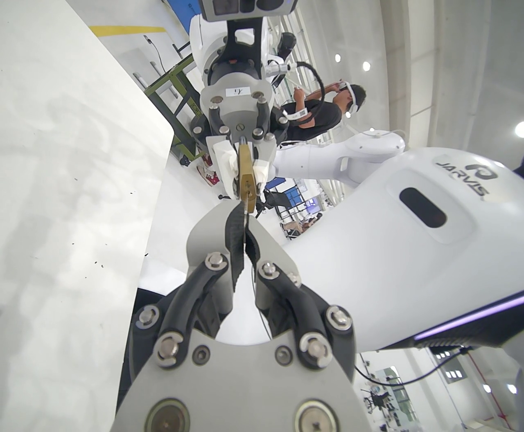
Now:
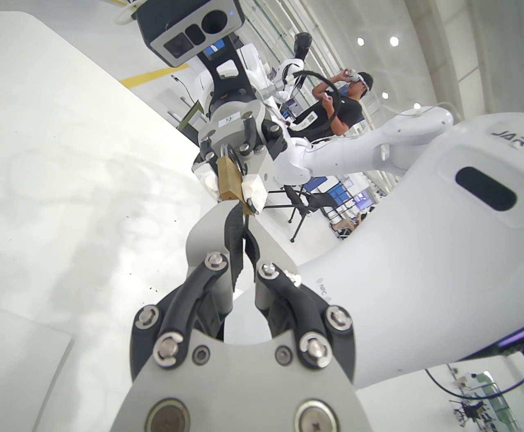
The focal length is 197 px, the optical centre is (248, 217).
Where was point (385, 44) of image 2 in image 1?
[358, 67]
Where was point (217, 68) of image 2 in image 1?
moved
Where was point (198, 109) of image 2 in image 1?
[170, 79]
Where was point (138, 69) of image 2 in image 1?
[108, 19]
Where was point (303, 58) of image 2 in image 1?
[284, 58]
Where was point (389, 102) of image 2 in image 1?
[350, 121]
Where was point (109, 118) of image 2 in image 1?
[69, 63]
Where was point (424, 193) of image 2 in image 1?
[373, 205]
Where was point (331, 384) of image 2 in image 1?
on the gripper
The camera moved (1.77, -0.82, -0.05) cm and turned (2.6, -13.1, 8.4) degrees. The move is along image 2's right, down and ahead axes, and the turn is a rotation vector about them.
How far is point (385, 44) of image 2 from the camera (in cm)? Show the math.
In image 1: (358, 67)
Lens distortion: too large to triangulate
Depth ~ 379.7 cm
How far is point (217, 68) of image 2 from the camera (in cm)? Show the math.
In image 1: it moved, so can't triangulate
Depth ~ 18.7 cm
